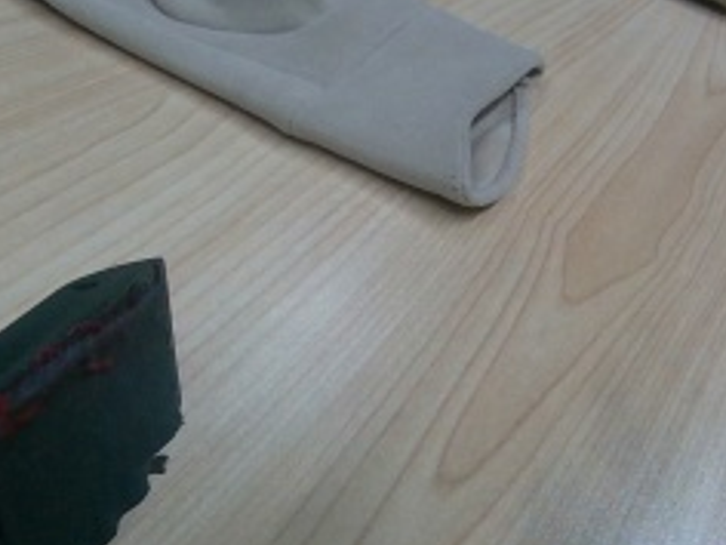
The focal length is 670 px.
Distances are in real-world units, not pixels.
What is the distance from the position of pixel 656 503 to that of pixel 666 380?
31mm

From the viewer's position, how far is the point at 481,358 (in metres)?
0.147

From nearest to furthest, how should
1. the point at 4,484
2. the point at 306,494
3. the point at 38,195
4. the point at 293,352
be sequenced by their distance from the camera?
the point at 4,484
the point at 306,494
the point at 293,352
the point at 38,195

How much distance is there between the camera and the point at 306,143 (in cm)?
19.5

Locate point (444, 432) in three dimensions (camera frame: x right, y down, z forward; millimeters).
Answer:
(17, 32, 135)

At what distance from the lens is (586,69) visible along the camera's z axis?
0.238 metres

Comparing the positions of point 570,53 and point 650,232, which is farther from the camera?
point 570,53

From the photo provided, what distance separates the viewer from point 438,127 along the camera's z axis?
0.638ft

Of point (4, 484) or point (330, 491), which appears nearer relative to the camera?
point (4, 484)

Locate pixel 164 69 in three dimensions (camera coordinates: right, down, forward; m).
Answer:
(-0.061, -0.064, 0.213)

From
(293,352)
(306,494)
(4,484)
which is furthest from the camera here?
(293,352)

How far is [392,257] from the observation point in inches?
6.57

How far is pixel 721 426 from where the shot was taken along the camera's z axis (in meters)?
0.139

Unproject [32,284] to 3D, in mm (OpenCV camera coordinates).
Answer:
(-72, 3, 153)

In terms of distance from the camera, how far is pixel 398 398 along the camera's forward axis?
0.139 meters

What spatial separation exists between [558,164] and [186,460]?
13.5cm

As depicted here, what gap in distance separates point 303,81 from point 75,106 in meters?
0.066

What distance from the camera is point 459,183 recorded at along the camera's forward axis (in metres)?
0.176

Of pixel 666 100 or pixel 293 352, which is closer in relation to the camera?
pixel 293 352

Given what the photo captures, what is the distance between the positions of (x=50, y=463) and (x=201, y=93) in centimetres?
16.0

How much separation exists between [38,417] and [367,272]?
0.104 meters

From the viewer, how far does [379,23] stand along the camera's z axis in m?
0.235

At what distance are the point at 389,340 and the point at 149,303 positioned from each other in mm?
77
